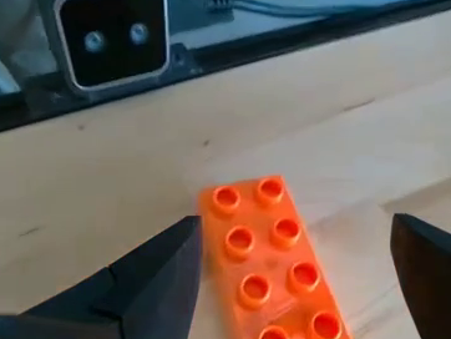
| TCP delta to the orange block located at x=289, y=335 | 0 centimetres to the left, 3 centimetres down, 1 centimetre back. |
